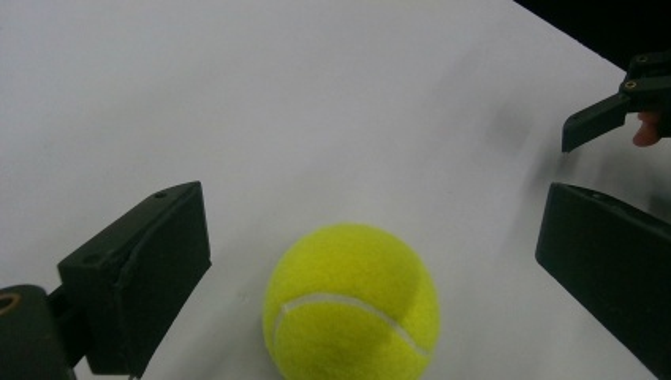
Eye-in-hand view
Where in the image do you see the ball, and how far from the camera (in m)? It may not be in the frame, in which case answer 'can't see it'.

[352, 304], 0.10 metres

